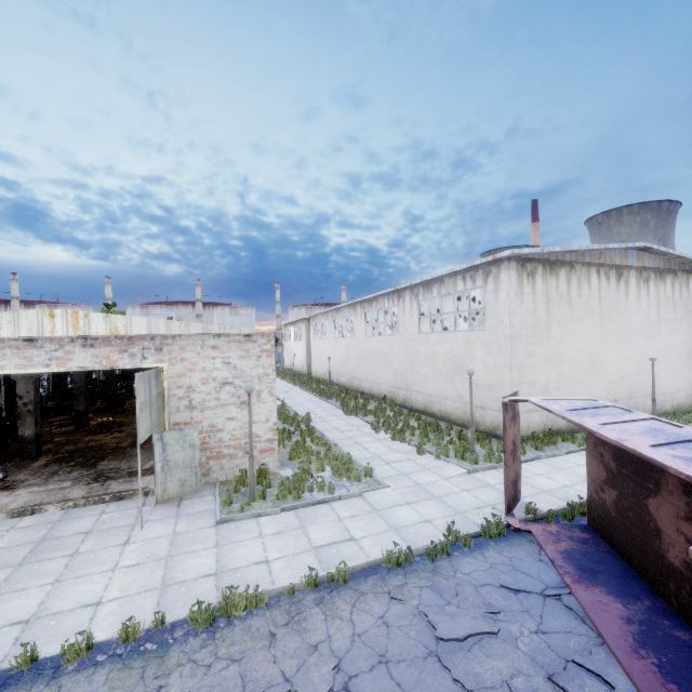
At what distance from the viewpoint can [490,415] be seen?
15.9 meters

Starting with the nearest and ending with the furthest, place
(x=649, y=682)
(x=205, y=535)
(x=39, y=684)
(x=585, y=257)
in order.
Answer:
(x=649, y=682) → (x=39, y=684) → (x=205, y=535) → (x=585, y=257)

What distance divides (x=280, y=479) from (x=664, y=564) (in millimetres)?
9624

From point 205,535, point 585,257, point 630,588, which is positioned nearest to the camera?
point 630,588

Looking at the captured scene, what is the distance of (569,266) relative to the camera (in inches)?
627

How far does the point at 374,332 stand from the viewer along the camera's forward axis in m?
48.0

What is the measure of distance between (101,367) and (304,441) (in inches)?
336

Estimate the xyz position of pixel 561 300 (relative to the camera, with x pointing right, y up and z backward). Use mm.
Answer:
(9819, 2092, -15750)

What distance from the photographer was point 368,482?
11.2 m

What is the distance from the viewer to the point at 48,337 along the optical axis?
10031 millimetres

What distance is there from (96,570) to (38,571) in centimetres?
123

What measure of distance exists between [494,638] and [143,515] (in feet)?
29.2

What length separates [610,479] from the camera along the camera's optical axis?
7.17 meters

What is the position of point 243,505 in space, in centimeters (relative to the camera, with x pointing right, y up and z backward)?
(-290, -453, -983)

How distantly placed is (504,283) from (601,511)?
31.9 feet

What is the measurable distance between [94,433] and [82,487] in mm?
8324

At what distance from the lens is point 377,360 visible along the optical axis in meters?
26.6

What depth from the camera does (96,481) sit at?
38.5 feet

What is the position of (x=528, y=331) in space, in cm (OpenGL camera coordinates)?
(791, 63, -1503)

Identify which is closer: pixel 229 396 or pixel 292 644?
pixel 292 644

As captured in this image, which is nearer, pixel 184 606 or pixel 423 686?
pixel 423 686

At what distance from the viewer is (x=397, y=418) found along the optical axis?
18984mm
